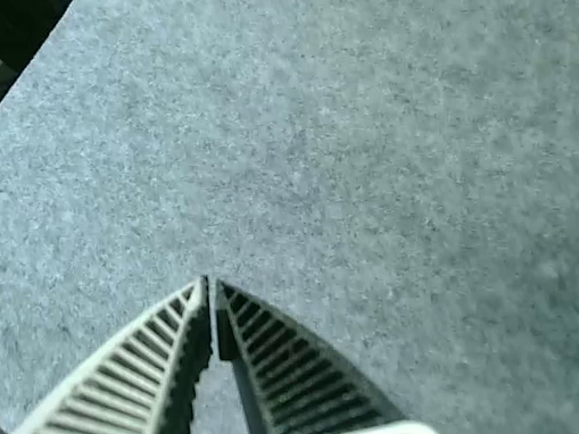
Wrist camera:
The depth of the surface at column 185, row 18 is 36 cm.
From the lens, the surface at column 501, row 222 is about 29 cm away.
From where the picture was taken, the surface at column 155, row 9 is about 36 cm away.
